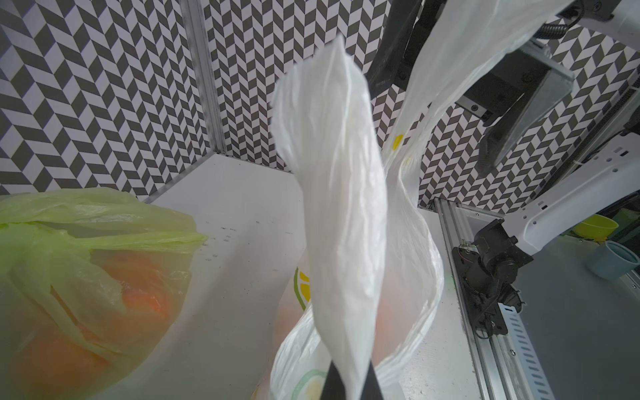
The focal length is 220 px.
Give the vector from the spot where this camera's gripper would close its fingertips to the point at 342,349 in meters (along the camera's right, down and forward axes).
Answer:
(0.001, -0.015, -0.032)

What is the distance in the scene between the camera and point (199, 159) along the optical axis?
645 millimetres

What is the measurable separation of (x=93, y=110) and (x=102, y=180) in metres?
0.113

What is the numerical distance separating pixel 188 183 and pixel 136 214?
0.328 metres

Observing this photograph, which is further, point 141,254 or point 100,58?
point 100,58

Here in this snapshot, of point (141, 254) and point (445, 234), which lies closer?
point (141, 254)

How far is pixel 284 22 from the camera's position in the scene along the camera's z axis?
19.76 inches

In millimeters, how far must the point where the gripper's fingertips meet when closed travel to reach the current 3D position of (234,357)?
312

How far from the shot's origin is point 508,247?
376 mm

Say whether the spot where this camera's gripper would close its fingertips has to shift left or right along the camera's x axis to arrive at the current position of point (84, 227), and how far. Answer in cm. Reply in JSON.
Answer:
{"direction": "left", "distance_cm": 27.1}

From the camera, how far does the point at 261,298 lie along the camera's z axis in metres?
0.393

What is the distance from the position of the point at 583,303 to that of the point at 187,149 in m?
1.034

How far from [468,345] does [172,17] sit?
0.850 metres

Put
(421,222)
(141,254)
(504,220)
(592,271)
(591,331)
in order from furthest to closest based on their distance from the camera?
(592,271) → (591,331) → (504,220) → (141,254) → (421,222)

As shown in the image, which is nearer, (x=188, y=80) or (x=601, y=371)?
(x=601, y=371)

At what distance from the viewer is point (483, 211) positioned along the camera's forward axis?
0.704 metres

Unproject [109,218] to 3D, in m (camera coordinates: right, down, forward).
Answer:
(-0.257, 0.005, 0.251)

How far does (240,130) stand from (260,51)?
0.218 m

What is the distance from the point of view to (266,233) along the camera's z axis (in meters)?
0.500

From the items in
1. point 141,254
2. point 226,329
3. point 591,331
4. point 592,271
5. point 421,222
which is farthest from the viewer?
point 592,271

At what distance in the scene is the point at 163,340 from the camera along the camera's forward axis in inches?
12.73

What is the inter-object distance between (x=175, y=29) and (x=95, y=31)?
170 mm

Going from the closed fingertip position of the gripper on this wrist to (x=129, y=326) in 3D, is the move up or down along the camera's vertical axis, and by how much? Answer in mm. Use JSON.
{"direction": "down", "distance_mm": 71}

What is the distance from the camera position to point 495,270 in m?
0.402

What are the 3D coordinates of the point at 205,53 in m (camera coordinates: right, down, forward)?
(-0.329, -0.372, 0.554)

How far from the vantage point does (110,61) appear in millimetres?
383

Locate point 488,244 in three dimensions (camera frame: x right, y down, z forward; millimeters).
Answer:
(275, 53, 411)
